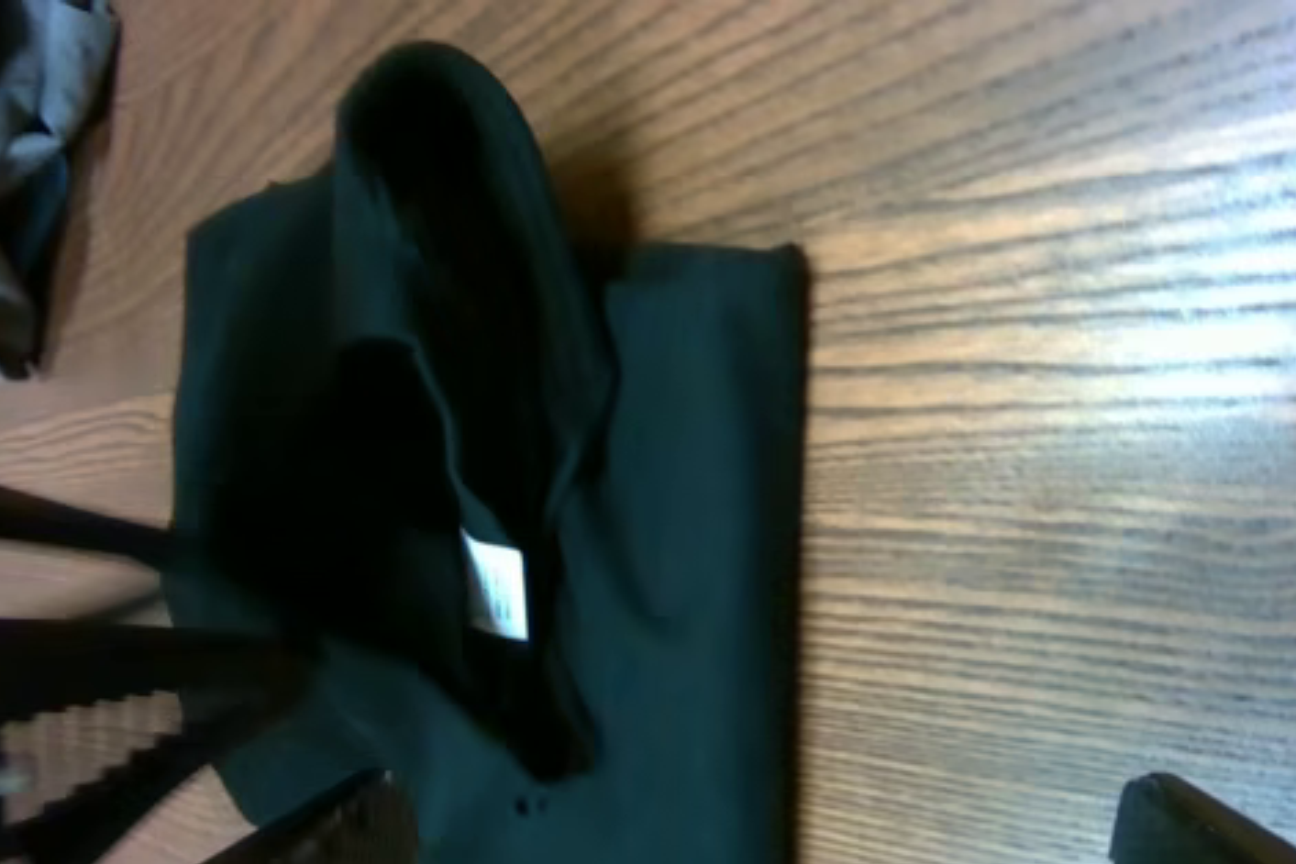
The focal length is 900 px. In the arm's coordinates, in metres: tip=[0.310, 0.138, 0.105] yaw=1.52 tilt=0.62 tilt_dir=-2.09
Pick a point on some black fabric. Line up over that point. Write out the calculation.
Black fabric: pixel (554, 356)
Where the gripper would land: (1053, 580)
Error right in the image ≈ -0.118 m
Error up in the image ≈ 0.047 m
Image right, in the arm's axes = (cos(yaw), sin(yaw)) = (cos(1.52), sin(1.52)) = (0.051, 0.999)
Image up, in the arm's axes = (-sin(yaw), cos(yaw)) = (-0.999, 0.051)
Move = error right · image right + error up · image up = -0.118 · (0.051, 0.999) + 0.047 · (-0.999, 0.051) = (-0.053, -0.115) m
Target = tip + move = (0.310, 0.138) + (-0.053, -0.115) = (0.257, 0.023) m
Distance to move = √((-0.053)² + (-0.115)²) = 0.127 m
Lined up before moving (within 0.02 m)? 0.127 ≥ 0.02, so no
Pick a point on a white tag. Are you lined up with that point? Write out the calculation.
White tag: pixel (499, 562)
Where the gripper would land: (1053, 580)
Error right in the image ≈ -0.135 m
Error up in the image ≈ -0.007 m (measured parallel to the ground, though from here the point appears above the landing spot)
Image right, in the arm's axes = (cos(yaw), sin(yaw)) = (cos(1.52), sin(1.52)) = (0.051, 0.999)
Image up, in the arm's axes = (-sin(yaw), cos(yaw)) = (-0.999, 0.051)
Move = error right · image right + error up · image up = -0.135 · (0.051, 0.999) + (-0.007) · (-0.999, 0.051) = (0.000, -0.135) m
Target = tip + move = (0.310, 0.138) + (0.000, -0.135) = (0.310, 0.003) m
Distance to move = √(0.000² + (-0.135)²) = 0.135 m
Lined up (within 0.02 m)? 0.135 ≥ 0.02, so no
